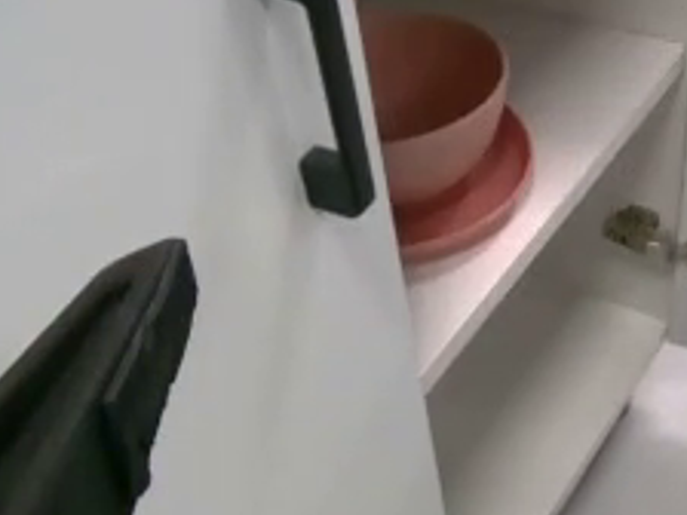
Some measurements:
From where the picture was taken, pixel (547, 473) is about 0.765 meters away.
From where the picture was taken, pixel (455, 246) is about 0.556 meters away.
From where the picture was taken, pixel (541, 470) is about 0.767 meters away.
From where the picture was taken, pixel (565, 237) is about 0.847 meters away.
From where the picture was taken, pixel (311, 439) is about 0.382 meters away.
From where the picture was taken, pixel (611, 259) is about 0.831 meters away.
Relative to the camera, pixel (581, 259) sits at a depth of 0.850 meters.
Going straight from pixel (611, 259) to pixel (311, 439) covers 0.513 meters.
